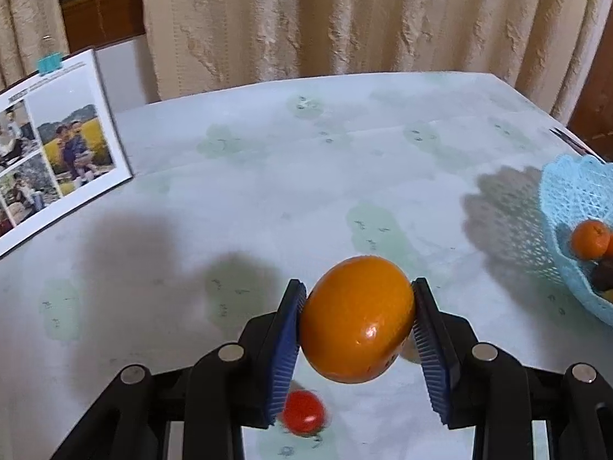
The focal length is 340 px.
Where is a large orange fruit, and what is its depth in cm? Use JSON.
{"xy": [356, 319], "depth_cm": 9.6}
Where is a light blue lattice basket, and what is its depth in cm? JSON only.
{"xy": [576, 189], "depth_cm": 30.5}
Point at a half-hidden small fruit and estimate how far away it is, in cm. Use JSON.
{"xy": [592, 234], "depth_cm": 24.8}
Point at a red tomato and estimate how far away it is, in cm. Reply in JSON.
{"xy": [304, 411], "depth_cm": 15.2}
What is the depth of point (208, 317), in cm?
20.5
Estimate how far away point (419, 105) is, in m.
0.438
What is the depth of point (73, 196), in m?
0.246
